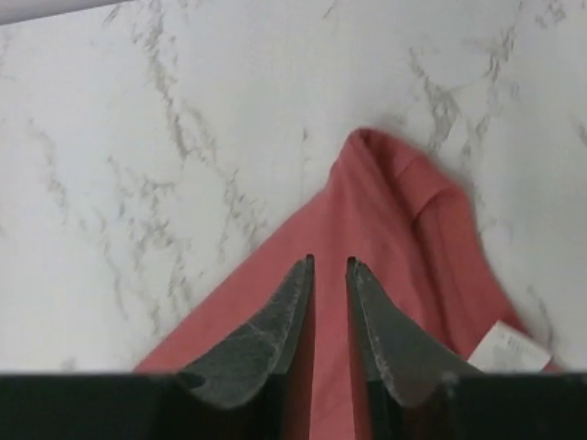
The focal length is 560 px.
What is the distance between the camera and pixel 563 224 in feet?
0.749

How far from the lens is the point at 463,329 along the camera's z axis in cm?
23.6

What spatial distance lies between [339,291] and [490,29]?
0.141 m

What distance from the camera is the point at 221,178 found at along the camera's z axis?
307 mm

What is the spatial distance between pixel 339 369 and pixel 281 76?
0.501ft

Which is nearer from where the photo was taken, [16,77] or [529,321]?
[529,321]

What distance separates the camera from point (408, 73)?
26.4 centimetres

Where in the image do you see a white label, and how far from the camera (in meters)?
[510,348], 0.230 meters

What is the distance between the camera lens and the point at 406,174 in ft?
0.824

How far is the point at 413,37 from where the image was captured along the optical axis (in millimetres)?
264

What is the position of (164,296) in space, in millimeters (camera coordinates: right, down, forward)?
(-71, 43, 319)

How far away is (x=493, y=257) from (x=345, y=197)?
0.237ft

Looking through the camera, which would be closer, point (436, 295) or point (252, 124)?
point (436, 295)

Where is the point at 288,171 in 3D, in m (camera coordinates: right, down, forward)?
(-0.002, -0.025, 0.289)

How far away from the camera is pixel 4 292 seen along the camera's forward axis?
0.377m

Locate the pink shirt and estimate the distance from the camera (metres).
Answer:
(425, 224), 0.249 metres

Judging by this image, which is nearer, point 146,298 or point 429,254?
point 429,254

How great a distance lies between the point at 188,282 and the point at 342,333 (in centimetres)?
9.7

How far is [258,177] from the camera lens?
0.297m
